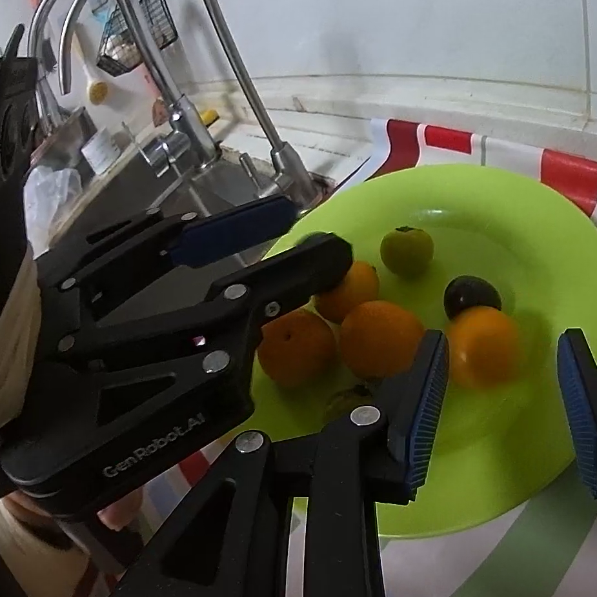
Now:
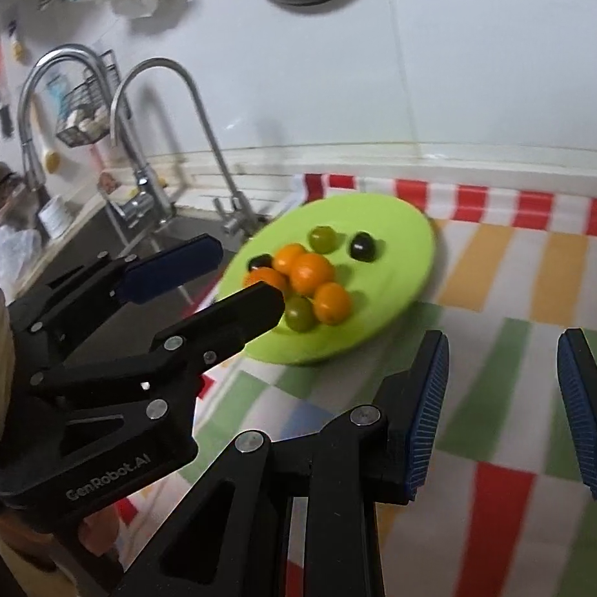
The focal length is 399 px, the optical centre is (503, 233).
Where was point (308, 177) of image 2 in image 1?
[394, 126]
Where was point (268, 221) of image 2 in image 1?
[330, 186]
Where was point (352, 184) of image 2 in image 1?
[467, 145]
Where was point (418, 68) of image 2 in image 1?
out of view
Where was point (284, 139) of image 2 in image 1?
[361, 64]
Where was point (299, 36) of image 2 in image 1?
out of view
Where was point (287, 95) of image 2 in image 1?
out of view
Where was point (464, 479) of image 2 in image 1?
out of view
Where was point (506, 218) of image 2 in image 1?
out of view
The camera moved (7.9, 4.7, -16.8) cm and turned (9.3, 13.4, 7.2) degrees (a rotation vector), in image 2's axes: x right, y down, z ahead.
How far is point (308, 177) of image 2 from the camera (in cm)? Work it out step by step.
Same point in image 1: (394, 126)
Lens distortion: too large to triangulate
Depth ≈ 44.7 cm
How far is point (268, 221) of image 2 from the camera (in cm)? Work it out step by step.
Same point in image 1: (330, 186)
Lens distortion: too large to triangulate
Depth ≈ 44.2 cm
